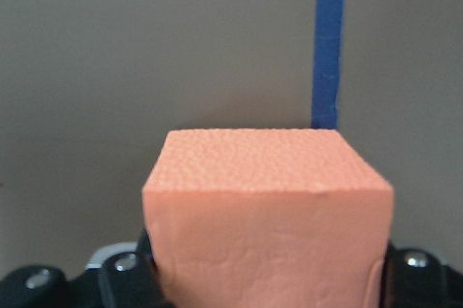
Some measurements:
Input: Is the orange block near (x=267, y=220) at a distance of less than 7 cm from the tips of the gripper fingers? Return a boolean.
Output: true
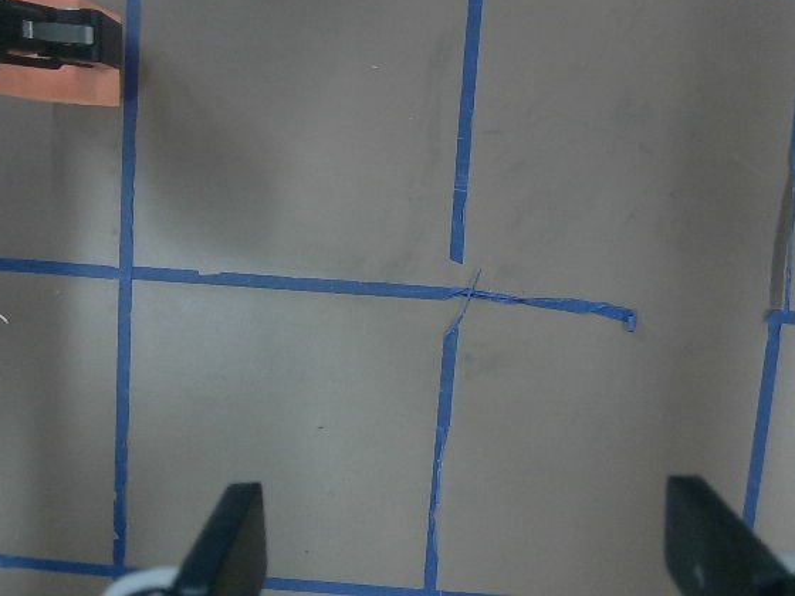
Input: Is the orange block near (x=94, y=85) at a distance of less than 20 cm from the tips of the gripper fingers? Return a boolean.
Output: false
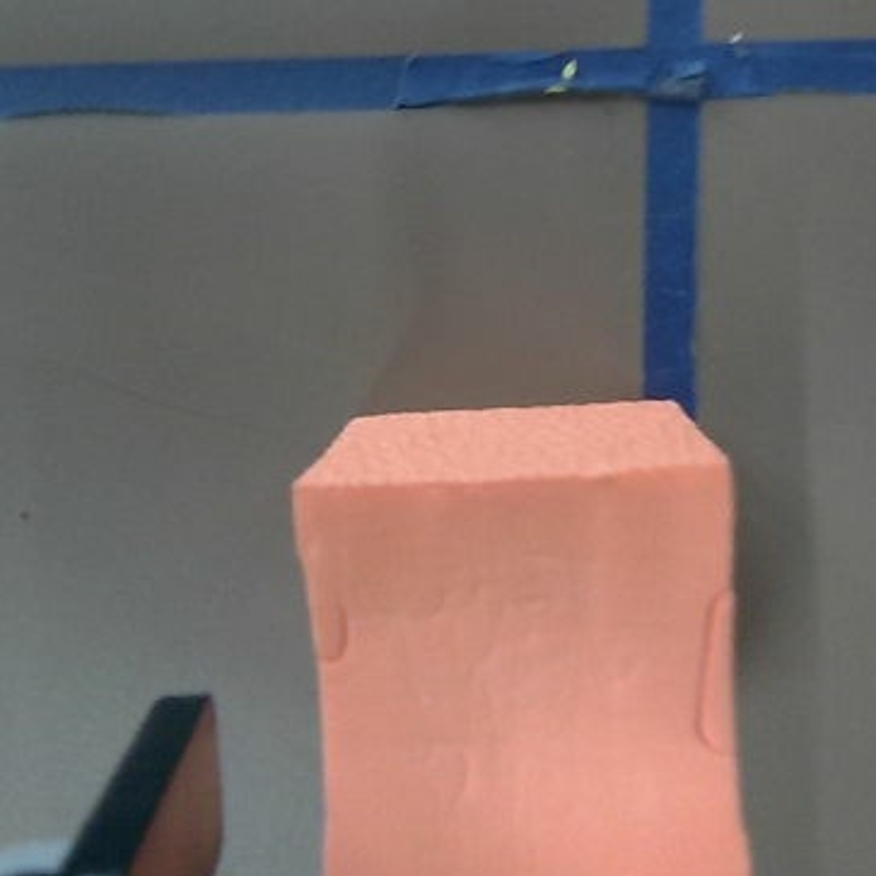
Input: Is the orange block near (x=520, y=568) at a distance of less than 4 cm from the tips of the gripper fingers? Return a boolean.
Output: true
